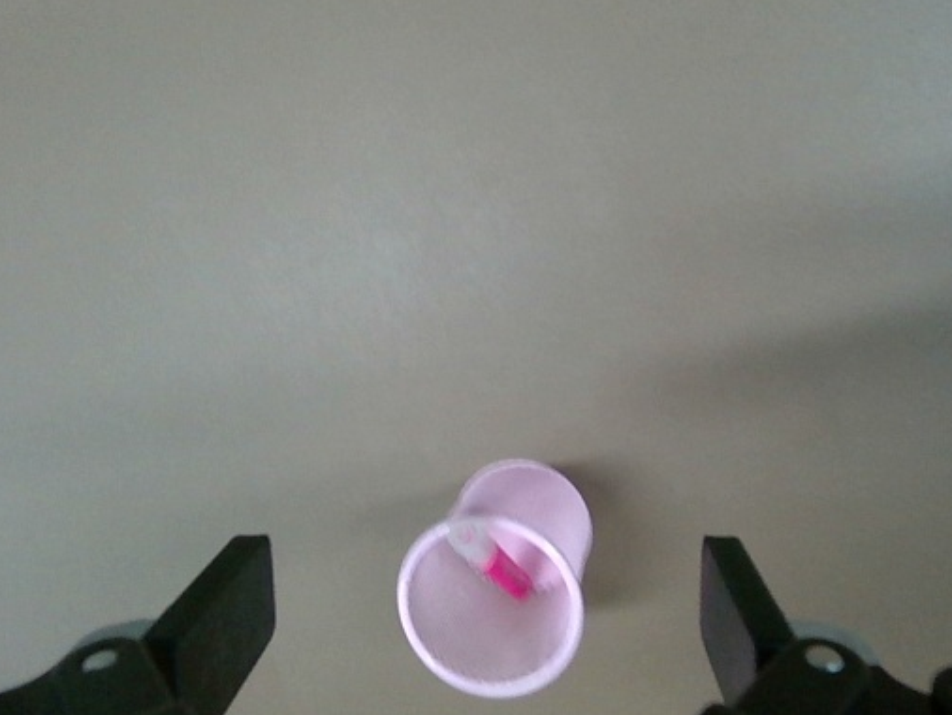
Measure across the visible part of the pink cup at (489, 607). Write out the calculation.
Physical size ≈ 12.7 cm
Edge pixels: (480, 694), (505, 462)
Size in pixels = √((505 − 480)² + (694 − 462)²) = 233 px
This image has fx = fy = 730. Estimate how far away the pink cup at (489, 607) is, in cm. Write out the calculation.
Distance from the camera = focal length × physical size / size in pixels = 730 × 12.7 / 233 = 39.8 cm
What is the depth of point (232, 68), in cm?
44.5
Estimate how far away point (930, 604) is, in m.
0.41
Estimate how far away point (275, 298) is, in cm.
45.7
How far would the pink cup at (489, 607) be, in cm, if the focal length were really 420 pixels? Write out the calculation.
Distance from the camera = focal length × physical size / size in pixels = 420 × 12.7 / 233 = 22.9 cm
